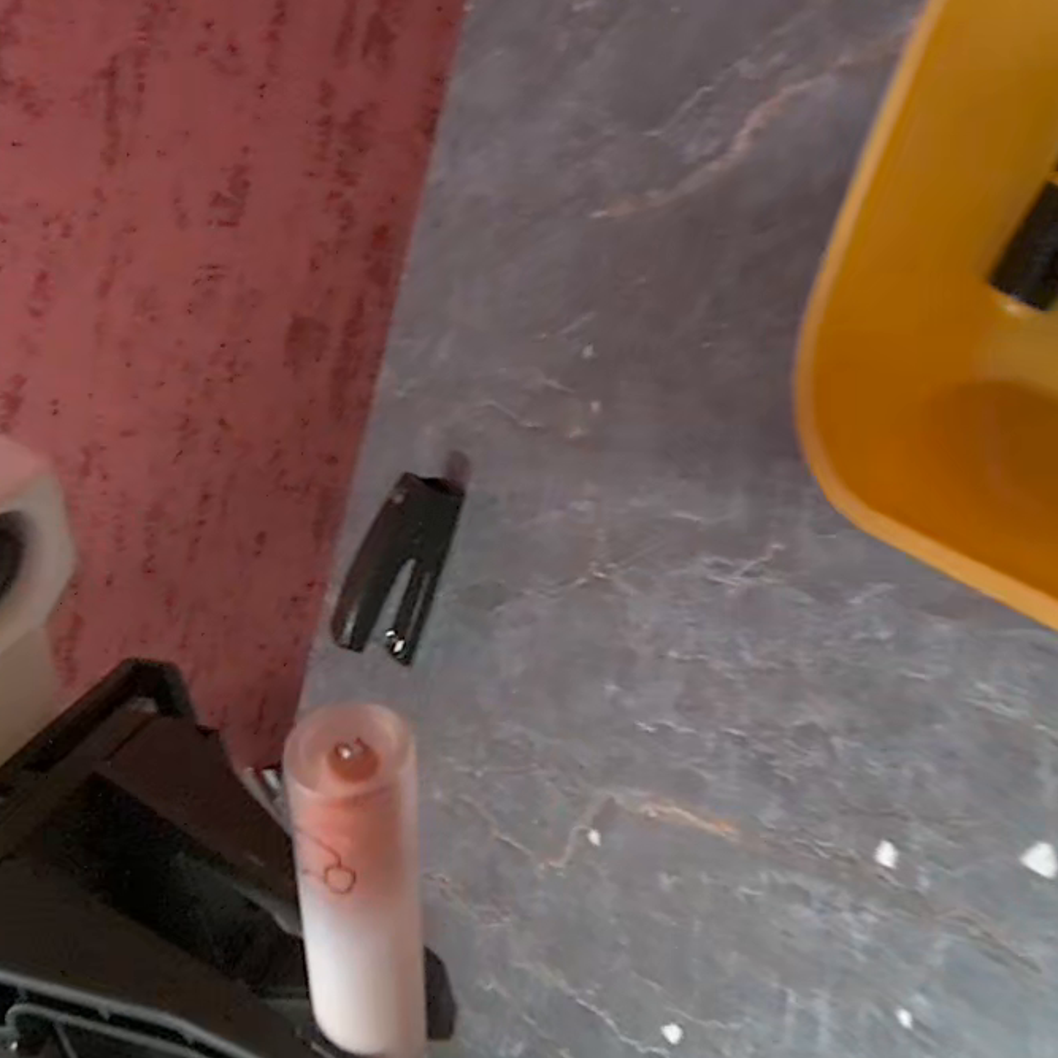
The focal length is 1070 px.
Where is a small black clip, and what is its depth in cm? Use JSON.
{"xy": [398, 560], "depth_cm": 60.0}
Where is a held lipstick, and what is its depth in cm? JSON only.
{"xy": [359, 901], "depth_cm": 15.4}
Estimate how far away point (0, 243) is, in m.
0.678
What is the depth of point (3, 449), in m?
0.183
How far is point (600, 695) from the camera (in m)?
0.468
